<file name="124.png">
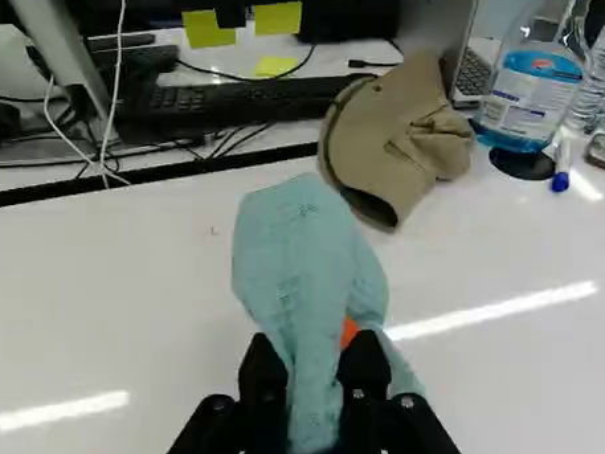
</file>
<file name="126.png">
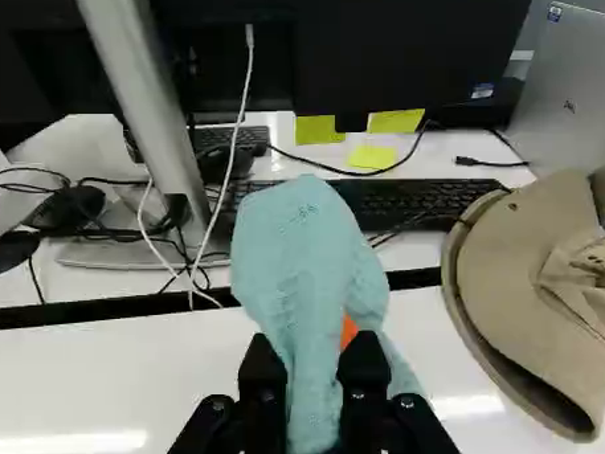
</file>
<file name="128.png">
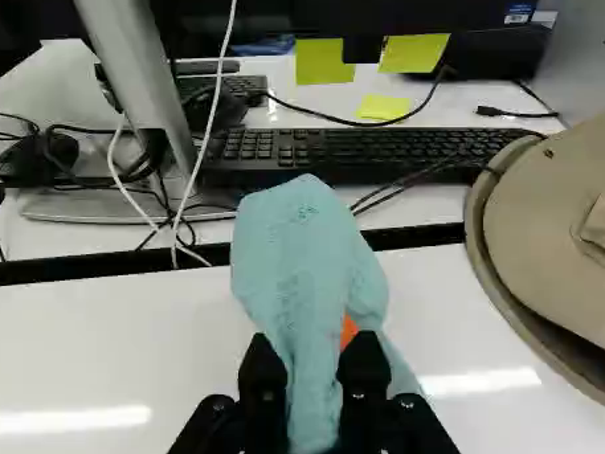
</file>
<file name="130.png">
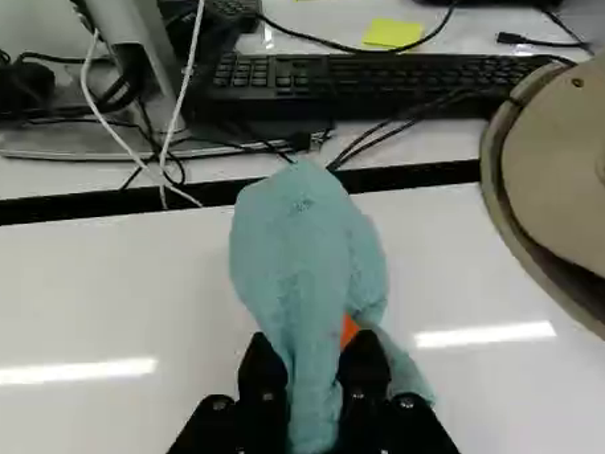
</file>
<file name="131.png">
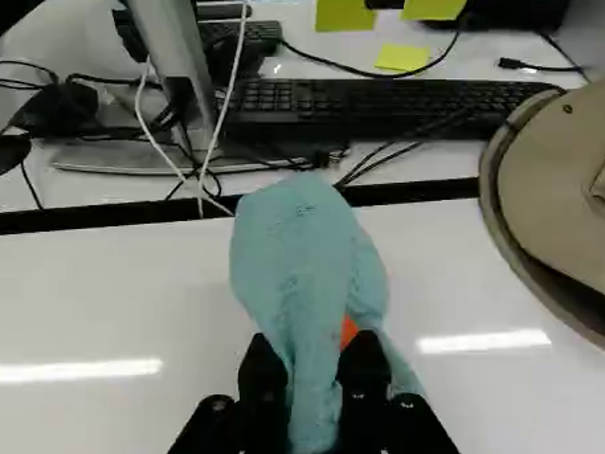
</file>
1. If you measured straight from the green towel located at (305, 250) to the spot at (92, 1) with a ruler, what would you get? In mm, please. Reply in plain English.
Straight-line distance, the green towel located at (305, 250) to the spot at (92, 1): 445 millimetres.
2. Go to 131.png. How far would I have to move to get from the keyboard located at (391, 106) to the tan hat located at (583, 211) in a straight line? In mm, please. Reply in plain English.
The Euclidean distance from the keyboard located at (391, 106) to the tan hat located at (583, 211) measures 223 millimetres.
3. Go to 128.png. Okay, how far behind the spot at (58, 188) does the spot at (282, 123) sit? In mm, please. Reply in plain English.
The distance from the camera to the spot at (282, 123) minus the distance to the spot at (58, 188) comes out to 155 millimetres.
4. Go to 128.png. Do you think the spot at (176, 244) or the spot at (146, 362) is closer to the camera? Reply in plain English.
In the depth comparison of the spot at (176, 244) and the spot at (146, 362), the closer one is the spot at (146, 362).
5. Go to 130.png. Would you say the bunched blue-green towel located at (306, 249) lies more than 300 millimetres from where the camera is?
no
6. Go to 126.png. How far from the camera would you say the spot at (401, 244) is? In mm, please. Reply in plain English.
The estimated depth of the spot at (401, 244) from the camera is 414 millimetres.
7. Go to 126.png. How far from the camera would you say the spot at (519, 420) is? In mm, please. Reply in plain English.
The camera sees the spot at (519, 420) at a depth of 241 millimetres.
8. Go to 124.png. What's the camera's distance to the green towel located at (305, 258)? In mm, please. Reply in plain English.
The photo places the green towel located at (305, 258) at a depth of 128 millimetres.
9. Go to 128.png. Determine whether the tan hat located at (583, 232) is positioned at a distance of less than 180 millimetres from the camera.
no
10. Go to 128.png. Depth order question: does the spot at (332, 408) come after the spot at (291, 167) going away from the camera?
no
